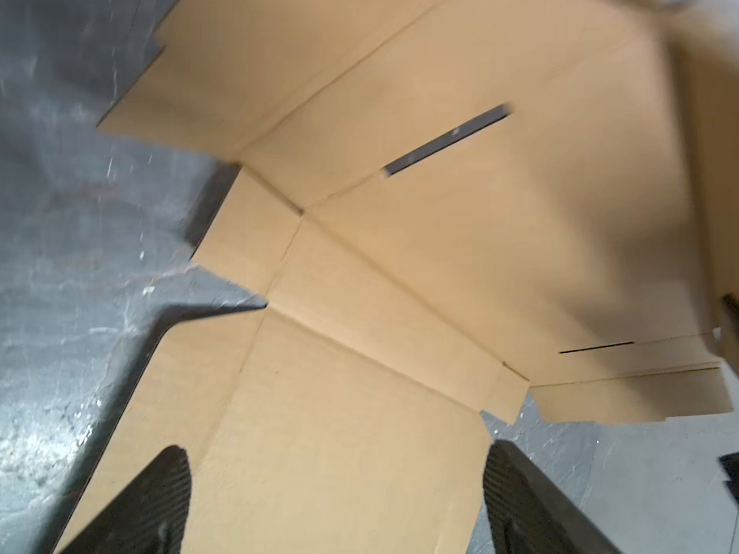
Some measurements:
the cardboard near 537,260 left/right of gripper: right
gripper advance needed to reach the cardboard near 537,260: 14.1 cm
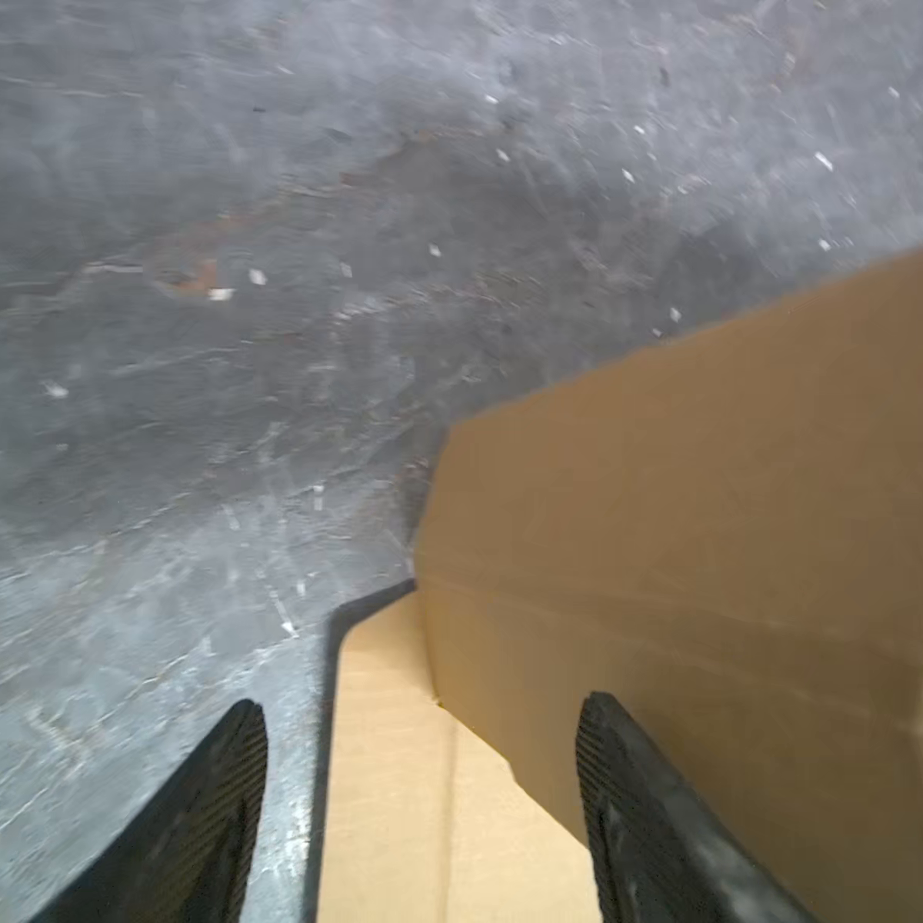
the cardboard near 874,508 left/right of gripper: right
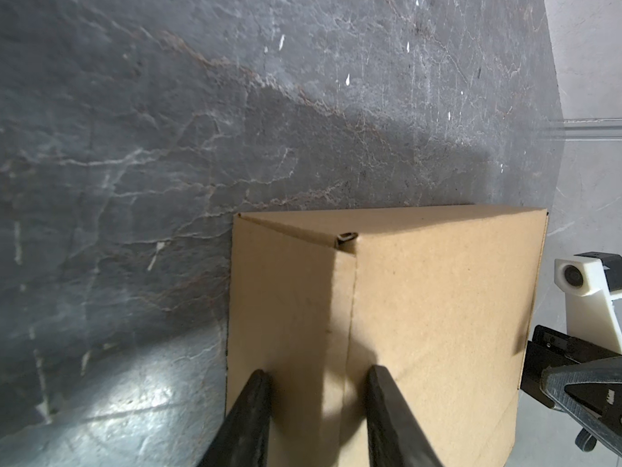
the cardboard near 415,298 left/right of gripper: right
